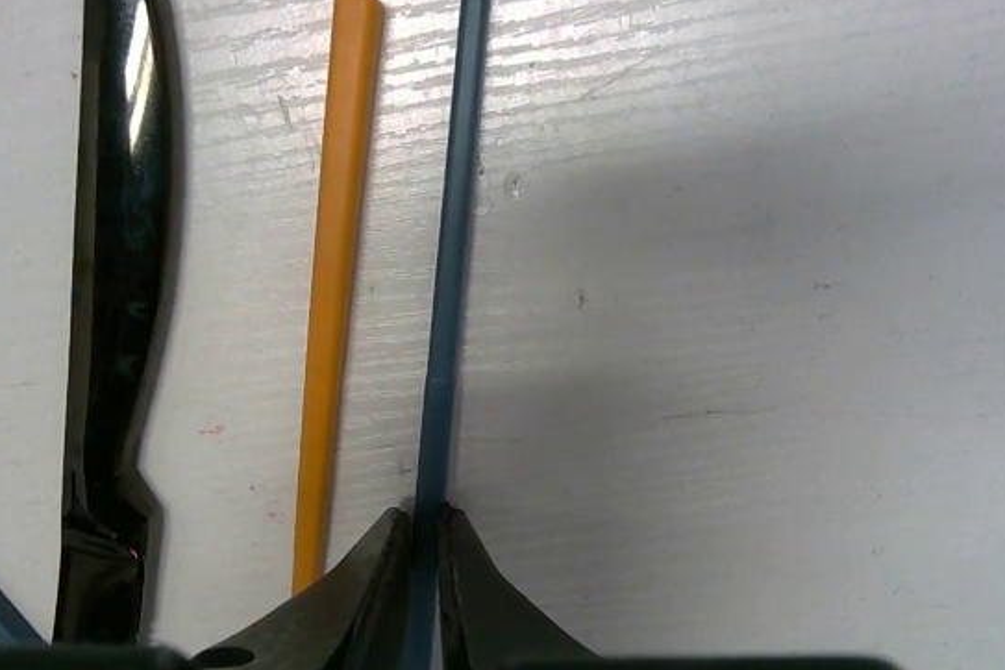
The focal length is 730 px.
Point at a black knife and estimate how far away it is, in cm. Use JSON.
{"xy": [124, 235], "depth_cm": 12.8}
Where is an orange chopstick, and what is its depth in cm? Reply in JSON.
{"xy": [354, 54], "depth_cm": 11.6}
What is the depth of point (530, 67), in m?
0.115
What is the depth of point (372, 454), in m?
0.144
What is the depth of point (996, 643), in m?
0.145
